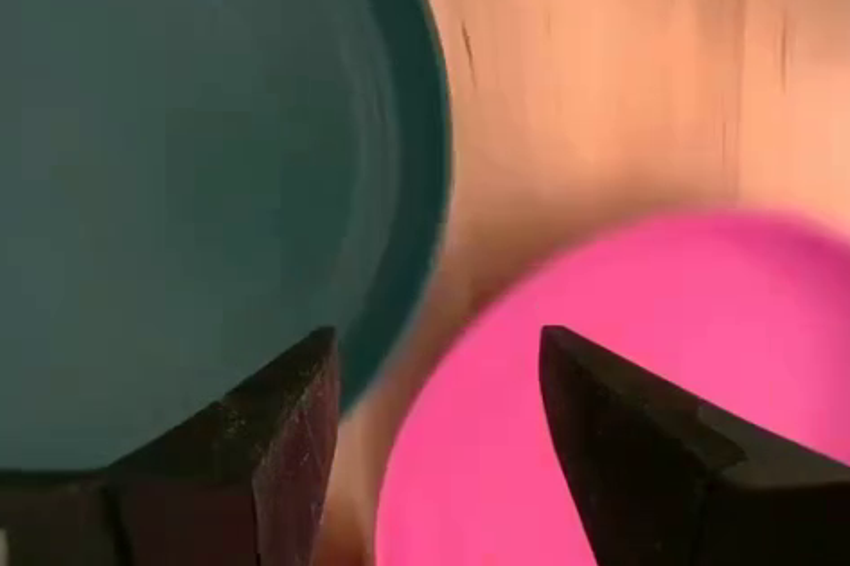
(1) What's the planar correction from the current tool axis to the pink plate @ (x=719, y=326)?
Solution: 9.9 cm right, 3.9 cm down
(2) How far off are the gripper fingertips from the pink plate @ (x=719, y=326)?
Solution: 13.4 cm
